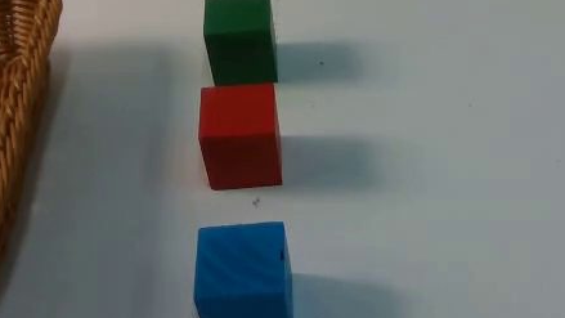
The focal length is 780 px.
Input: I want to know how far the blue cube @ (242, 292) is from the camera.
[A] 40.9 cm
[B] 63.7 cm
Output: A
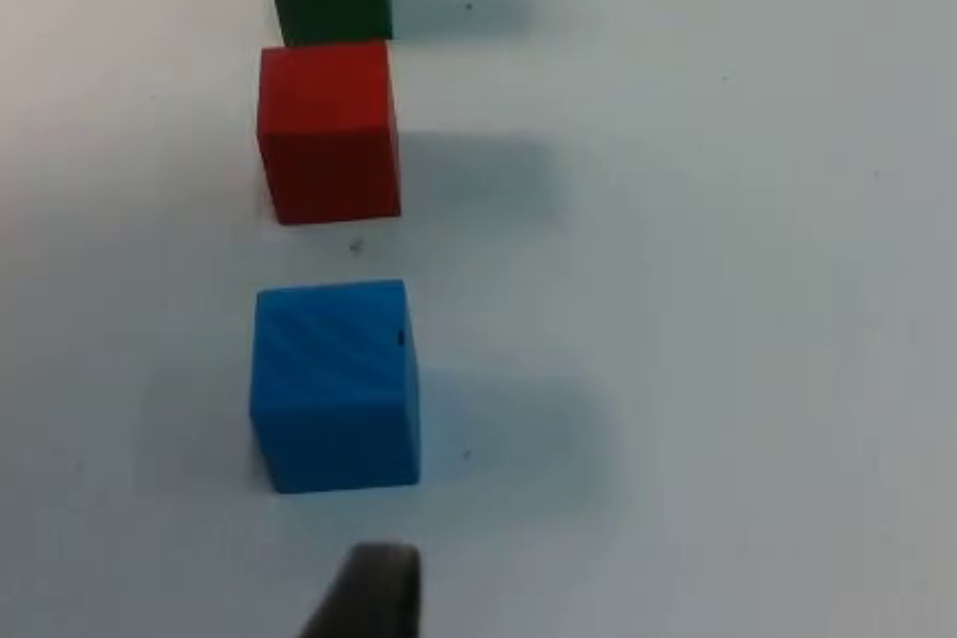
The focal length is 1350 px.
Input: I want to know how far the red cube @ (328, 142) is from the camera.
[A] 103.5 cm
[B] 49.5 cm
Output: B
